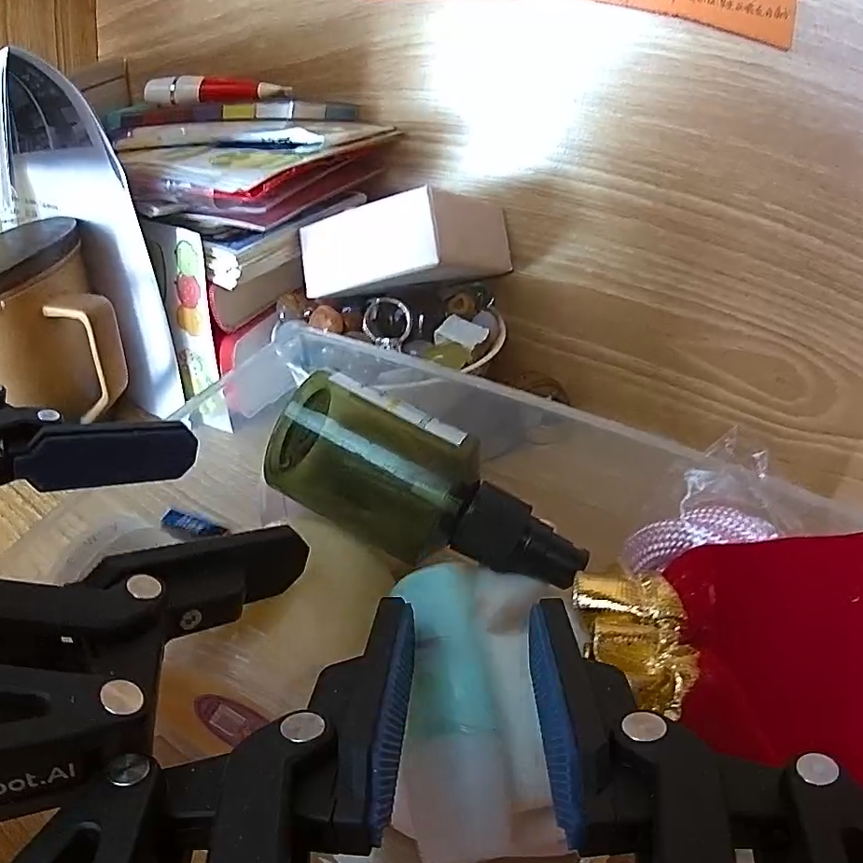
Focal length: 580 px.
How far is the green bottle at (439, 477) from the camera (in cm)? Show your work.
Real span ≈ 4.0 cm
Opposite edges: (398, 559), (462, 432)
Span in the image = √((462 − 398)² + (559 − 432)²) = 142 px
Depth = focal length × real span / span in the image = 580 × 4.0 / 142 = 16.3 cm
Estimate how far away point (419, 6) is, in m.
0.211
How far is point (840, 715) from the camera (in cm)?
9.8
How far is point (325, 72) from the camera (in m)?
0.252
